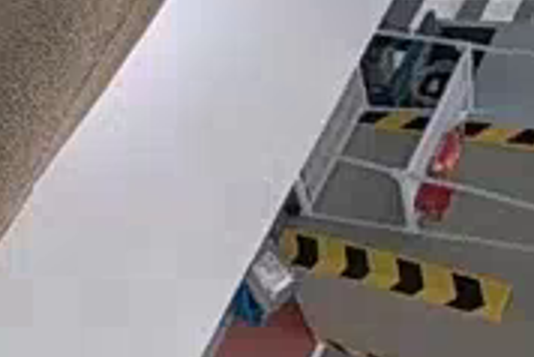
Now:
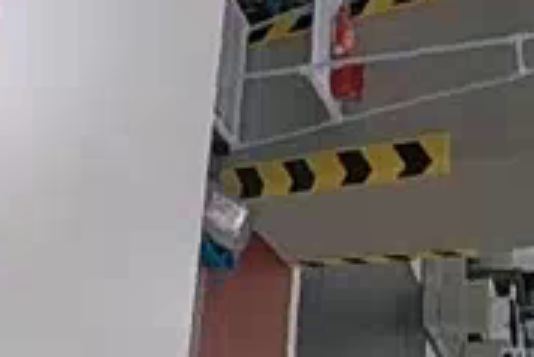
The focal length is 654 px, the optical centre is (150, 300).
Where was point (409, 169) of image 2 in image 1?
[459, 302]
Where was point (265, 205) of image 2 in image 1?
[313, 278]
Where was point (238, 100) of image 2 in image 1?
[326, 173]
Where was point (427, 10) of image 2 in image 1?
out of view
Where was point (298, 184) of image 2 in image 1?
[351, 271]
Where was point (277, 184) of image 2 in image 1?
[332, 263]
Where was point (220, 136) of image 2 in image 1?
[296, 198]
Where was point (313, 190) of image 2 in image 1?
[363, 282]
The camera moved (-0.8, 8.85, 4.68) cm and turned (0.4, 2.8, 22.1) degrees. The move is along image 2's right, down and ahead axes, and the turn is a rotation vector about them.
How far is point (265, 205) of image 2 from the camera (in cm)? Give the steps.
Match in image 1: (313, 278)
Lens distortion: small
With the camera's turn undone = (313, 278) rotated by (-0.4, -2.8, -22.1) degrees = (261, 230)
Parallax in y = 230 - 205 = 25 px
Pixels from centre = 230 - 300 = -70 px
Depth = (focal length · move down - pixels from centre · move ahead) / parallax = (654 · 8.85 - (-70) · 4.68) / 25 = (5787.9 - (-327.6)) / 25 = 6115.5 / 25 = 244.6 cm
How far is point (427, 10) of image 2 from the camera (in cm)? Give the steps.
Match in image 1: out of view, so can't triangulate
Depth by eye ≈ 219.2 cm
